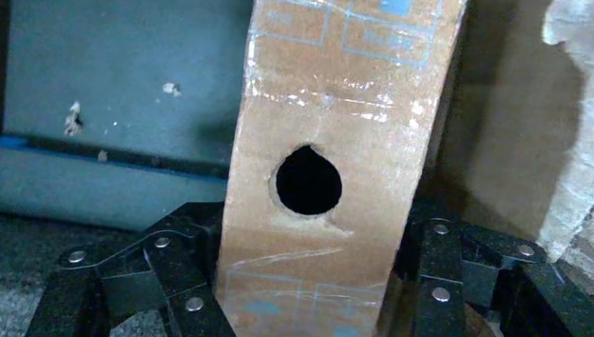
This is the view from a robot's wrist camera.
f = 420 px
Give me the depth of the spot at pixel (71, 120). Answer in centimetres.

It's 20.4 centimetres away.

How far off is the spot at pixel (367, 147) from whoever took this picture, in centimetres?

Looks like 10.7 centimetres.

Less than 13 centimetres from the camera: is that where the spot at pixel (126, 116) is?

no

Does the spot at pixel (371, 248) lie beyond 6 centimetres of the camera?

yes

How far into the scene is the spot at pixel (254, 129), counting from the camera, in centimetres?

Maybe 10.6 centimetres.

